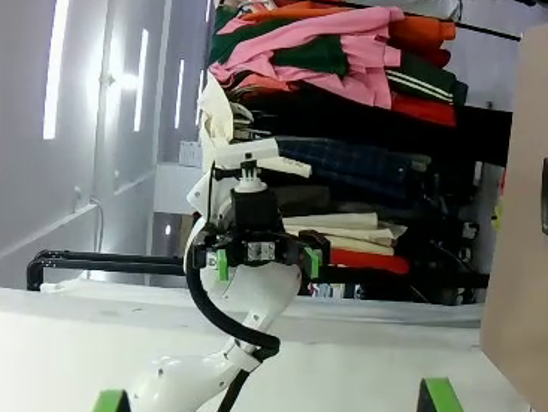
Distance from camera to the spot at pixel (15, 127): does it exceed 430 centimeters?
Nope

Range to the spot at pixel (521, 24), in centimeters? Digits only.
240.6

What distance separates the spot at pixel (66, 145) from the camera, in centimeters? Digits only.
298.1

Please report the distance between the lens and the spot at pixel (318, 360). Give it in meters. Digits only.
1.777

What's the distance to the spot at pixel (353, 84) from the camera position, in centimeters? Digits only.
174.6

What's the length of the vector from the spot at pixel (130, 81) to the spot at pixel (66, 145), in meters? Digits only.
1.230

